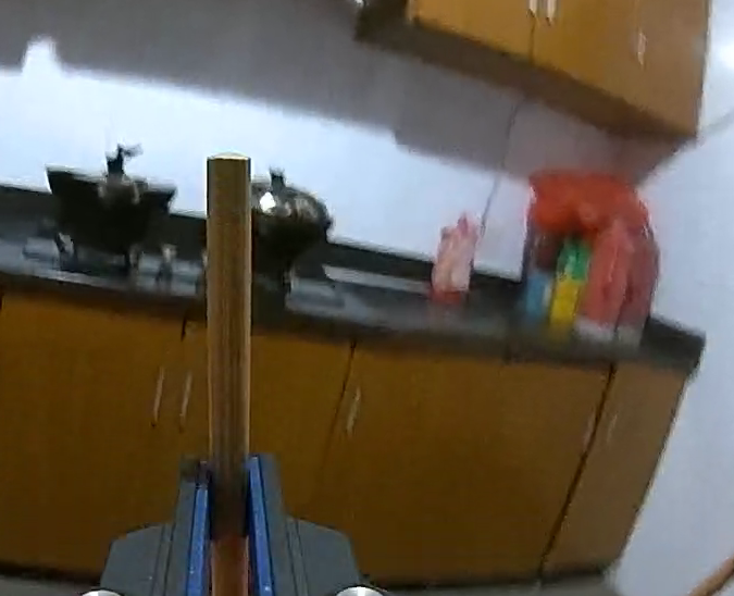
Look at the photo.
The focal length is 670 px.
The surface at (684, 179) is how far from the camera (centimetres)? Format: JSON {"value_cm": 208.8}
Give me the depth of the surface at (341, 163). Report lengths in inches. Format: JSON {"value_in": 77.3}
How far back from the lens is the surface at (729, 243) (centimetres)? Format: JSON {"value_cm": 188.6}
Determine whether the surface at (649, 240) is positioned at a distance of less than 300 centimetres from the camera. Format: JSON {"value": true}
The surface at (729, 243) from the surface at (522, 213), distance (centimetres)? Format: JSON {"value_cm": 71.8}
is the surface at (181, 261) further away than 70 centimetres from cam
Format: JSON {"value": true}
